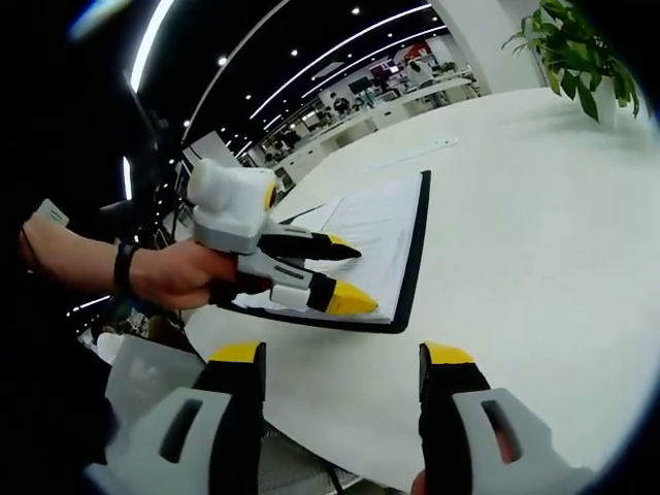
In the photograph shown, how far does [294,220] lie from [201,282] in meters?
0.436

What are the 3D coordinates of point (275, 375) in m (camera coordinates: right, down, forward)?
(-0.073, 0.145, 0.219)

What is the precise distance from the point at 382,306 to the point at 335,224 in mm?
226

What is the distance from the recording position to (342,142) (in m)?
3.028

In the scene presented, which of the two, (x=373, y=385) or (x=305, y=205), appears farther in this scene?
(x=305, y=205)

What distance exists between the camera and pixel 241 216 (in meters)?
0.159

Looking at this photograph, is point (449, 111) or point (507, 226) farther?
point (449, 111)

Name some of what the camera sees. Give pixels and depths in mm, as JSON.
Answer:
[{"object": "folder", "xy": [413, 259], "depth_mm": 237}]

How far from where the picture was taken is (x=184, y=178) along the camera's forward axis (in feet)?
1.960

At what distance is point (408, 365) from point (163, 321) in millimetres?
1660

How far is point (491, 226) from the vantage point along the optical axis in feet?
0.658

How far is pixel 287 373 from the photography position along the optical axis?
0.213m

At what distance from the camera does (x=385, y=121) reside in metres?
2.047

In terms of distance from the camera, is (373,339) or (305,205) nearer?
(373,339)

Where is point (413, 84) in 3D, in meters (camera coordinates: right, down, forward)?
(1.502, -3.381, 3.220)

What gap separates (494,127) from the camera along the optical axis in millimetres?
364

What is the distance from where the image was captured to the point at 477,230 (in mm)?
209

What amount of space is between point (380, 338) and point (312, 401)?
0.090 metres
